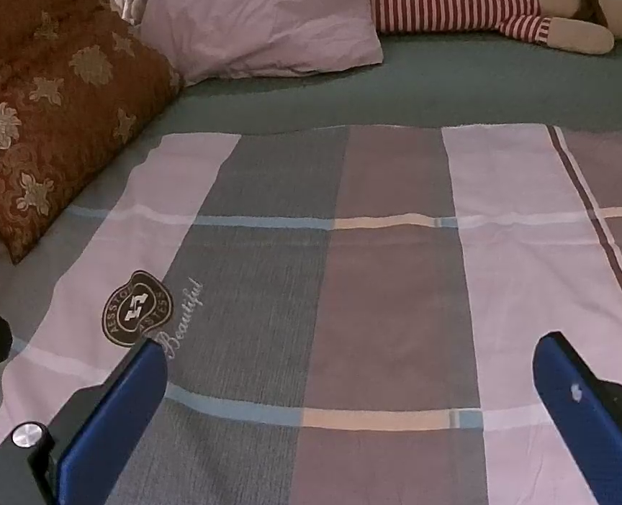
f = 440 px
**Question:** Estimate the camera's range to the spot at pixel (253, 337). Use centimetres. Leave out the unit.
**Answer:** 35.2

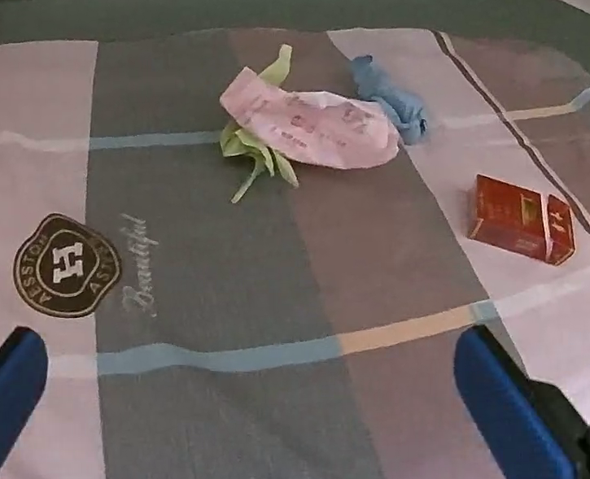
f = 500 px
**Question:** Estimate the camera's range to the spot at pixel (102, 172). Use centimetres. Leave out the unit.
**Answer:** 37.5

